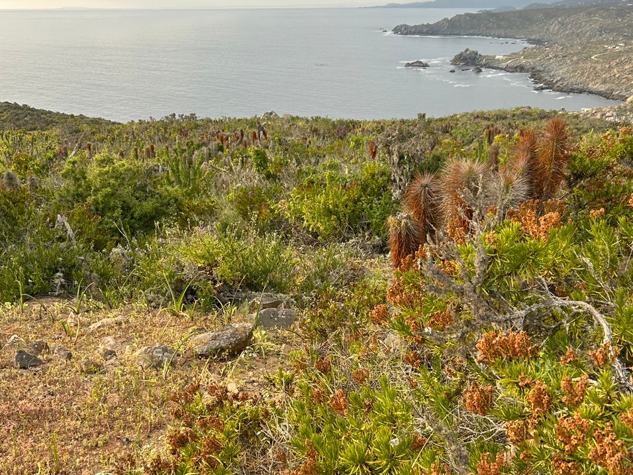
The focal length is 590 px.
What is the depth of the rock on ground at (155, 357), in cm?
522.7
